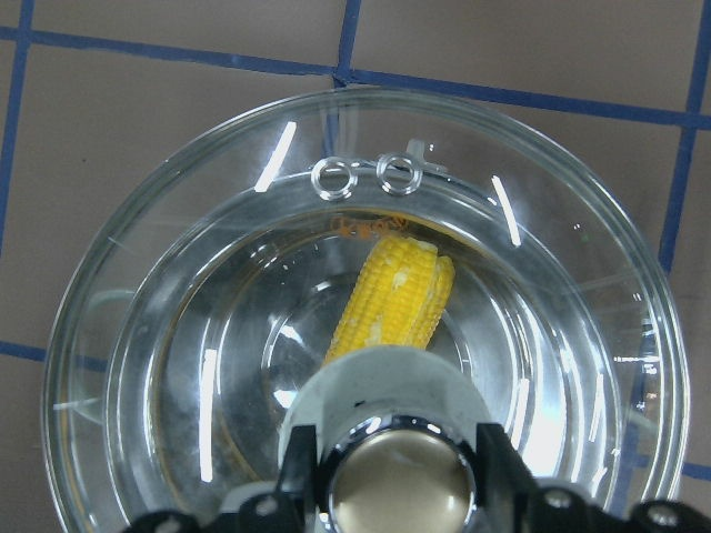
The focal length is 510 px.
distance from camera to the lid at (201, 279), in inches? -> Around 9.1 inches
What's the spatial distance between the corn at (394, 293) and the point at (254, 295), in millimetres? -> Around 71 millimetres
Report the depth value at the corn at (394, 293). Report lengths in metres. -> Around 0.266 metres
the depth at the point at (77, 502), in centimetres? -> Around 20.1 centimetres
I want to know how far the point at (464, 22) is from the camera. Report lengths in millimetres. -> Around 358 millimetres
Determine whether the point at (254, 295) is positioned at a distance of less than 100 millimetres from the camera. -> No
